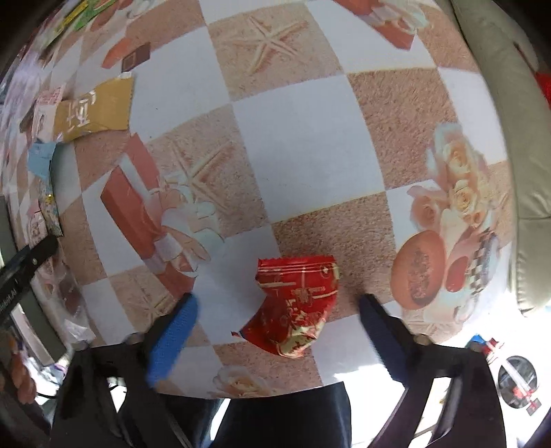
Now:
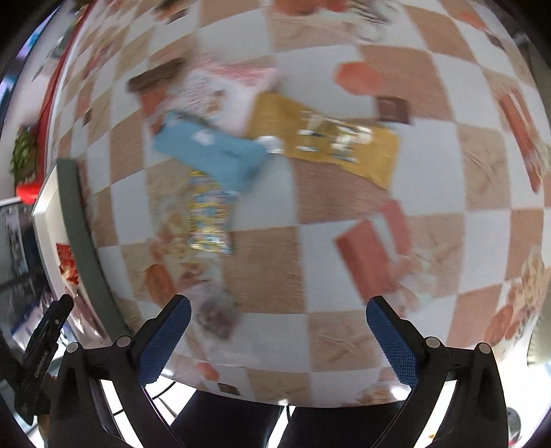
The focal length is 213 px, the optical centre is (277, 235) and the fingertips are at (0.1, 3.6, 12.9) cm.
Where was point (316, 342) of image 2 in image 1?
[129, 310]
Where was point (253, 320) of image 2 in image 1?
[87, 292]
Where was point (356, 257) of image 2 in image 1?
[117, 206]
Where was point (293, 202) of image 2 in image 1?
[77, 176]
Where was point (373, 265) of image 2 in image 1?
[132, 211]
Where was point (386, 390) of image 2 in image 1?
[248, 379]
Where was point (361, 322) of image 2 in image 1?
[149, 281]
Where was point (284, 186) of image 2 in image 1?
[71, 166]
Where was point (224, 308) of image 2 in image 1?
[73, 285]
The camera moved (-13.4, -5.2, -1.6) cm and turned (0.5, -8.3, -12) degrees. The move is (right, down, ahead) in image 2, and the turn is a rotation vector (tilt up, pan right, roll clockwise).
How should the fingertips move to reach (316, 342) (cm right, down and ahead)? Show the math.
In image 1: (129, 310)
Lens distortion: too large to triangulate
Depth by eye ≈ 15.7 cm
Right of the camera ≈ 3.2 cm
Down from the camera ≈ 8.7 cm
From the fingertips = (right, down, depth) − fingertips = (3.2, 8.7, 15.7) − (0.1, 3.6, 12.9) = (3.1, 5.1, 2.8) cm
If I closed now, would that point be between the fingertips? no
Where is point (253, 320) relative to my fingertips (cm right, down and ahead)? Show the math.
In image 1: (87, 292)
Lens distortion: too large to triangulate
Depth by eye ≈ 16.6 cm
Right of the camera ≈ -2.0 cm
Down from the camera ≈ 7.0 cm
From the fingertips = (right, down, depth) − fingertips = (-2.0, 7.0, 16.6) − (0.1, 3.6, 12.9) = (-2.1, 3.4, 3.7) cm
If I closed now, would that point be between the fingertips? no
